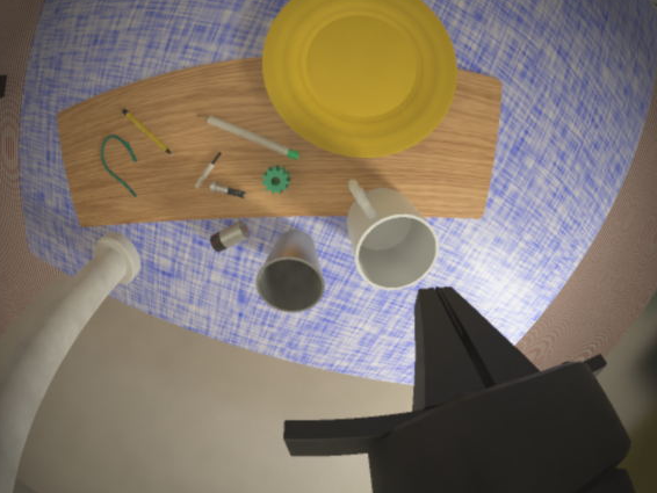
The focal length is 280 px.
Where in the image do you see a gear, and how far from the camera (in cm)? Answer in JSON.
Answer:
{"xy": [275, 183], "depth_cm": 32.4}

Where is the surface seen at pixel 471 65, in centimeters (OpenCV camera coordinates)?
(18.2, -23.0, 26.6)

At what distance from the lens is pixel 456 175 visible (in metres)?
0.34

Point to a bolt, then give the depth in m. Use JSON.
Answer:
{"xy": [226, 189], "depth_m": 0.323}

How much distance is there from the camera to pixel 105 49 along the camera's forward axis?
222mm

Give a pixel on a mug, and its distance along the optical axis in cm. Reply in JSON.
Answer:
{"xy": [390, 241], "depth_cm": 37.5}

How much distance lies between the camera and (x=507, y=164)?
32.8cm

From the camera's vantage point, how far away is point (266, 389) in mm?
568

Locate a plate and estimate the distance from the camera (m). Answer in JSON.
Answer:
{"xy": [359, 67], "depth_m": 0.267}

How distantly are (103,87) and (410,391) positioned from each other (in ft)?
3.23

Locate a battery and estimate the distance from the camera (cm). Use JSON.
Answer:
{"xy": [230, 236], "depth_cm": 34.2}

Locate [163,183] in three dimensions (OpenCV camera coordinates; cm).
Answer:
(-22.5, -8.7, 32.4)

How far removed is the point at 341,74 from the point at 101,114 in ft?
1.10

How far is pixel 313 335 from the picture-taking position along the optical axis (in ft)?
1.53

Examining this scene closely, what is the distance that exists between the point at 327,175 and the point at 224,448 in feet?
1.70

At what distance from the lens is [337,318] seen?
1.469 ft

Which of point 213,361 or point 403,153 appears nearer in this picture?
point 403,153

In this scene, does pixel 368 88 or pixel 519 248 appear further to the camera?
pixel 519 248

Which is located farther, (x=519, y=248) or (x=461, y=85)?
(x=519, y=248)

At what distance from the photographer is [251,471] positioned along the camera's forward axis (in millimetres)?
384

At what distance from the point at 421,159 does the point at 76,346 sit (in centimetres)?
75.6

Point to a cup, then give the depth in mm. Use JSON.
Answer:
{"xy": [291, 276], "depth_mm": 366}

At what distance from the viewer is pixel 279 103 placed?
273mm
